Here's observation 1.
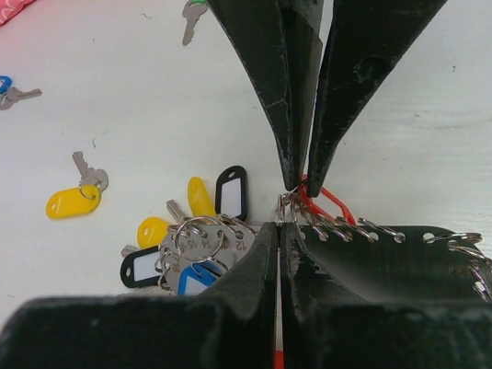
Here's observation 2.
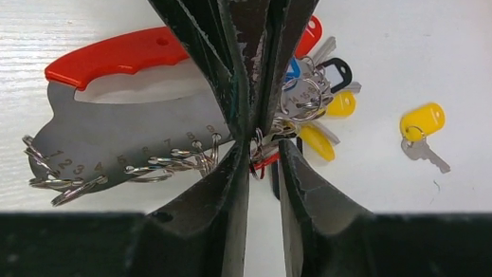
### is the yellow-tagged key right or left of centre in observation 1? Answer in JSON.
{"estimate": "left"}

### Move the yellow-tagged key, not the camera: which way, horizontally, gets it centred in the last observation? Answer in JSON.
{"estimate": "left"}

